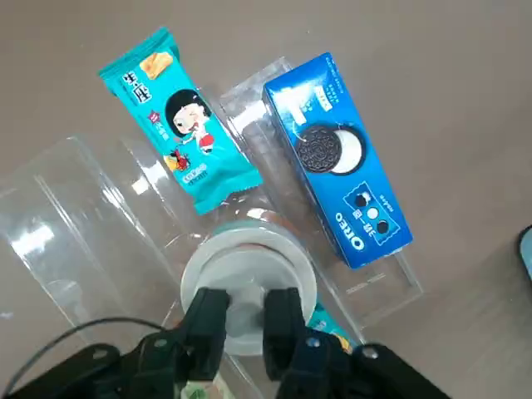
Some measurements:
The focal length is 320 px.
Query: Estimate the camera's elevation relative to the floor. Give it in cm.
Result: 35.0
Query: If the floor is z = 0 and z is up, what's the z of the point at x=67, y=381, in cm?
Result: 27.1
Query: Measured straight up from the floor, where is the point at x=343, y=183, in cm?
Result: 8.4
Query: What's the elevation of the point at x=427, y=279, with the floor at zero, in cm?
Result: 0.0
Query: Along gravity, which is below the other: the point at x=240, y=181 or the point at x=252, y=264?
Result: point at x=240, y=181
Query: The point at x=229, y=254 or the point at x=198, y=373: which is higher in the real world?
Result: point at x=198, y=373
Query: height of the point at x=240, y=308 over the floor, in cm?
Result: 21.4
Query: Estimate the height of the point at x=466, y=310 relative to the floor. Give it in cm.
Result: 0.0
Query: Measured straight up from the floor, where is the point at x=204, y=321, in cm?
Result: 23.6
